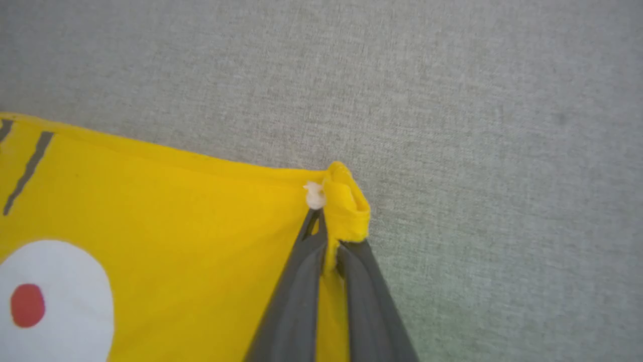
**Is pixel (506, 88) out past 0.2 metres from the camera? Yes or no?**
No

**What is the direct line distance between pixel (506, 88) and pixel (439, 293) (meters)? Leave out the unit.**
0.102

**I want to know how far pixel (439, 293) is from the camera. (Unit: meters) Leave out the unit.**
0.101

**From this vantage point, how far off is pixel (496, 262) (meters)? Leave out the unit.**
0.102

